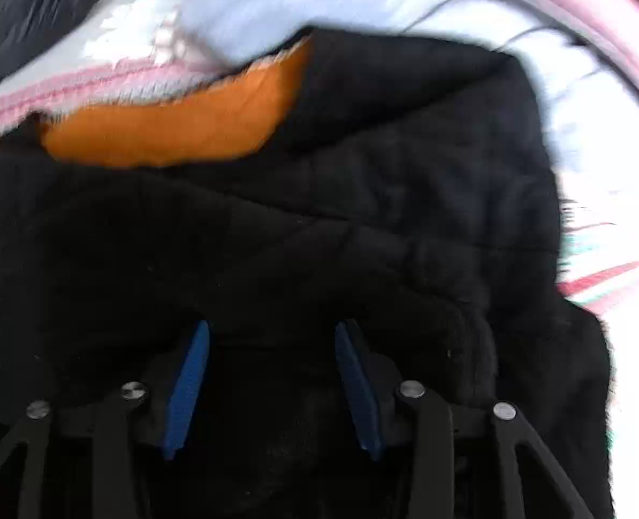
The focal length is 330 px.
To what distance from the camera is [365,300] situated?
149 millimetres

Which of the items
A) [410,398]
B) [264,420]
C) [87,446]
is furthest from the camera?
[264,420]

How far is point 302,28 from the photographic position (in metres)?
0.18

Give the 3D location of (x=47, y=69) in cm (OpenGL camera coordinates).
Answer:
(-32.2, 23.6, -24.5)

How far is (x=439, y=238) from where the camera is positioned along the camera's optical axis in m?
0.15

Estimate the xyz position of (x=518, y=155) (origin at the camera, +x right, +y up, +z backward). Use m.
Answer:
(0.126, 0.062, -0.170)

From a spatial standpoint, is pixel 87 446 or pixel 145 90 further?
pixel 145 90

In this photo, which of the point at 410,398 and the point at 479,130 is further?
the point at 479,130

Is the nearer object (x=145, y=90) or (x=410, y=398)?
(x=410, y=398)

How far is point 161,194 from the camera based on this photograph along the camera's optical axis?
128 mm

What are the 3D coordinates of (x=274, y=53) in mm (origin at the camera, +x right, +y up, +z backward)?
(-26, 140, -191)

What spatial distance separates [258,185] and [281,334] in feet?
0.22

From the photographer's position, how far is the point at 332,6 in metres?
0.17

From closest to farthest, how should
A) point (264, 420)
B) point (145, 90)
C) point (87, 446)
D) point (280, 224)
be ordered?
point (87, 446)
point (264, 420)
point (280, 224)
point (145, 90)

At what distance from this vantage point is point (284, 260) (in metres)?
0.14

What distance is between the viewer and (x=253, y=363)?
0.418ft

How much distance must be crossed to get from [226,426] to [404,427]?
2.60 inches

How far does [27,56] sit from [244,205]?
16.22 inches

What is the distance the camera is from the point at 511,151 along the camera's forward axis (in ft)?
0.56

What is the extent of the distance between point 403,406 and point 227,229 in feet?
0.33

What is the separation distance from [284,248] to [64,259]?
4.08 inches

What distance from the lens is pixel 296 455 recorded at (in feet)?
0.35
